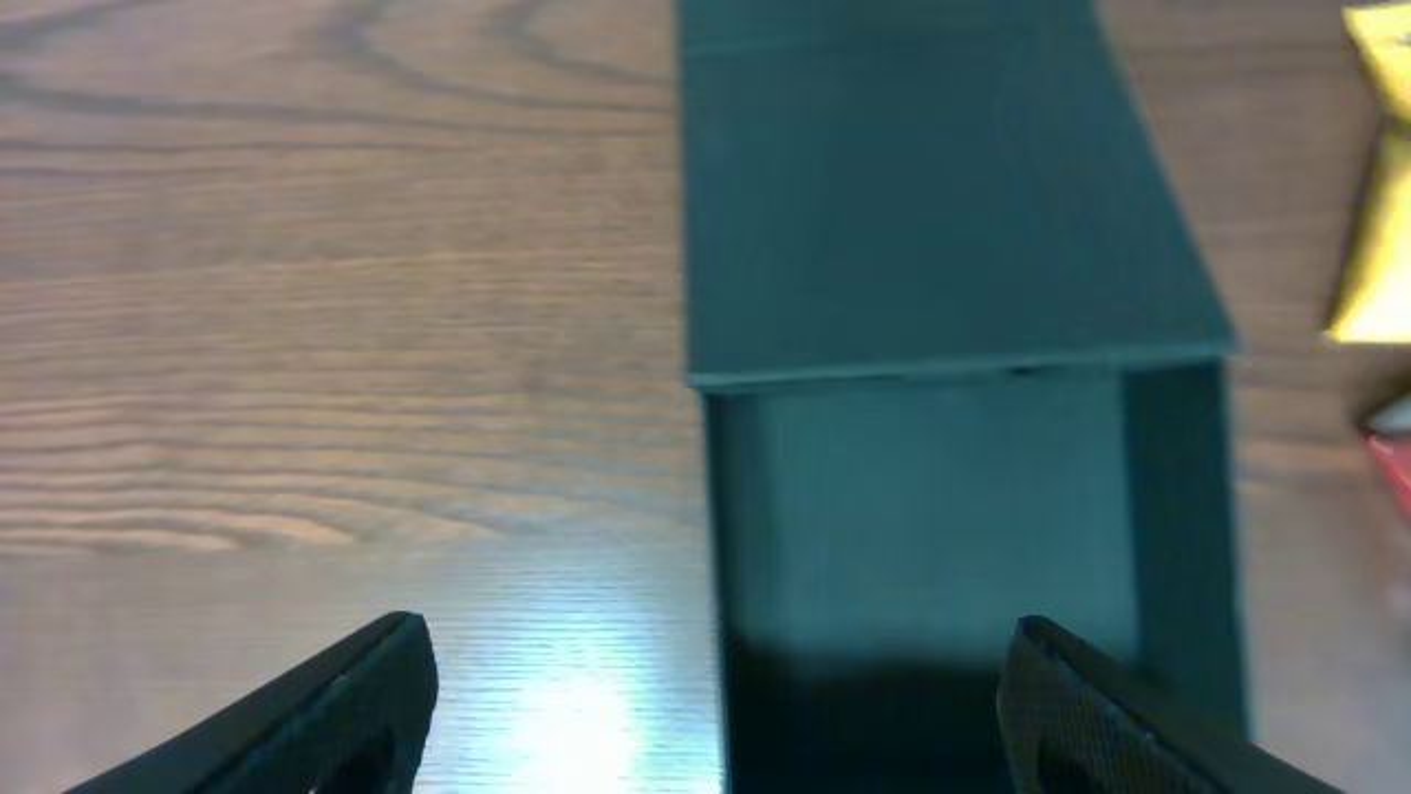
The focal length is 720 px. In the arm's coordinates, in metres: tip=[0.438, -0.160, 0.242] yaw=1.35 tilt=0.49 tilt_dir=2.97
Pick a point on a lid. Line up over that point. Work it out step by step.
Lid: pixel (938, 230)
Going straight down, the gripper lands at: (721, 488)
Gap right in the picture: about 0.084 m
Gap up in the picture: about 0.108 m
Picture right, in the arm's axes = (cos(yaw), sin(yaw)) = (cos(1.35), sin(1.35)) = (0.219, 0.976)
Picture up, in the arm's axes = (-sin(yaw), cos(yaw)) = (-0.976, 0.219)
Move = gap right * picture right + gap up * picture up = 0.084 * (0.219, 0.976) + 0.108 * (-0.976, 0.219) = (-0.087, 0.106) m
Target = tip + move = (0.438, -0.160) + (-0.087, 0.106) = (0.351, -0.054) m
Length of the move = sqrt((-0.087)^2 + 0.106^2) = 0.137 m
Lined up already (within 0.02 m)? 0.137 >= 0.02, so no
